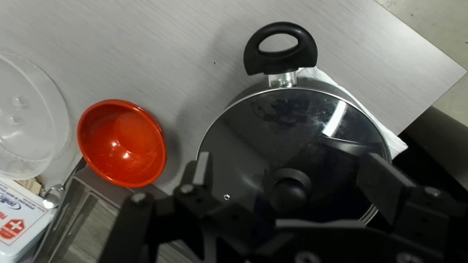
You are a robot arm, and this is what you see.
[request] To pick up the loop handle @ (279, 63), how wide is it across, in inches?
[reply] 2.2in wide.
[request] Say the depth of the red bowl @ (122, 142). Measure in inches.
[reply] 20.0in or so.
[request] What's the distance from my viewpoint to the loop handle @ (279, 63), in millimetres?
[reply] Depth: 302mm.
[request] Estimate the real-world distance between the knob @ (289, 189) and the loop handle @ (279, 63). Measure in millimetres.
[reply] The distance is about 144mm.
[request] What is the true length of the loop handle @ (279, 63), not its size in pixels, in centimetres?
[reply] It's about 7.9cm long.
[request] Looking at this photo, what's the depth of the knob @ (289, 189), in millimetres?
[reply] The knob @ (289, 189) sits about 305mm away.
